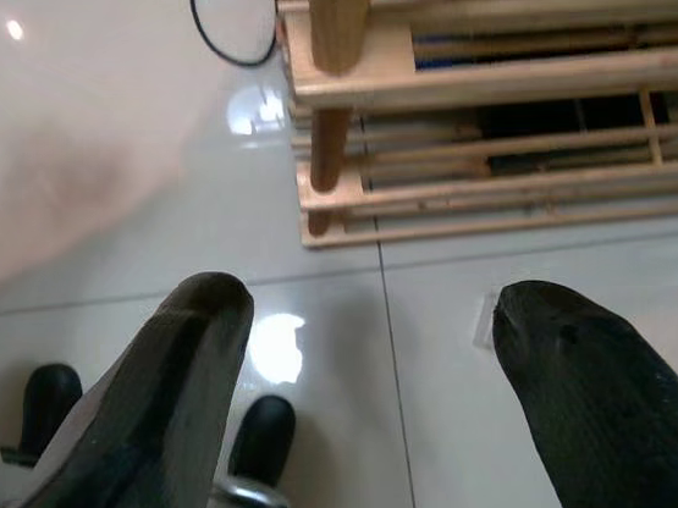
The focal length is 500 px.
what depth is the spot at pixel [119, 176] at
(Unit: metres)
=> 0.679
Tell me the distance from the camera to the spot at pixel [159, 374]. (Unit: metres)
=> 0.063
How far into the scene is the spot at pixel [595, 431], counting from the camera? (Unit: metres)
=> 0.067
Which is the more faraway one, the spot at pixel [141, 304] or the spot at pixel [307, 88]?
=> spot at pixel [141, 304]
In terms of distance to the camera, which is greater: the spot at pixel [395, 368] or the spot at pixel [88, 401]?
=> spot at pixel [395, 368]
